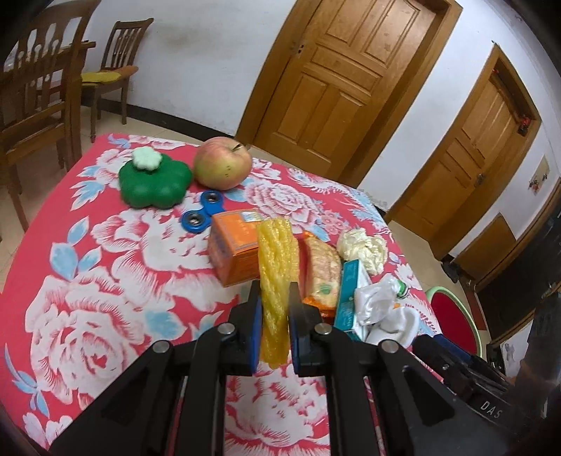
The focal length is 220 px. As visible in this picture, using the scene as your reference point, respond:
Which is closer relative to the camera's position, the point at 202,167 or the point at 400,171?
the point at 202,167

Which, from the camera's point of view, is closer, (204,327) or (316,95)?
(204,327)

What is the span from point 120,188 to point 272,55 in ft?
4.436

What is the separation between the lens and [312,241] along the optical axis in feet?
0.808

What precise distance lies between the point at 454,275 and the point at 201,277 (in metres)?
2.474

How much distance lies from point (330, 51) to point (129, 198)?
1.677 meters

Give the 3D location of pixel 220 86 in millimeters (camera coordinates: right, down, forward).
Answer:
(-394, -1003, 1203)

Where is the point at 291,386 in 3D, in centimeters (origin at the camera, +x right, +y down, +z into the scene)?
(1.1, 12.4, 14.1)

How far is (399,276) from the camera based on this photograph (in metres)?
0.301

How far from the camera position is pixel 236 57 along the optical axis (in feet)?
3.461

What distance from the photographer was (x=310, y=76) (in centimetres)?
129.0

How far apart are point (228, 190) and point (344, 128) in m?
1.527

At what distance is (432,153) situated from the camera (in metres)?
1.219

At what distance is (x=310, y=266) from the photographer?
0.218m

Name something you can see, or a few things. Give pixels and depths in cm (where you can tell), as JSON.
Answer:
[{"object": "apple", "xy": [222, 163], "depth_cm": 23.1}, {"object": "yellow foam net", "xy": [275, 260]}]

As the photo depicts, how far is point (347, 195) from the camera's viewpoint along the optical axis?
1.400 ft

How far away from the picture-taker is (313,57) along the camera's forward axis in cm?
118.6

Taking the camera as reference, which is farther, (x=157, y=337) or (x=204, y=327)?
(x=204, y=327)
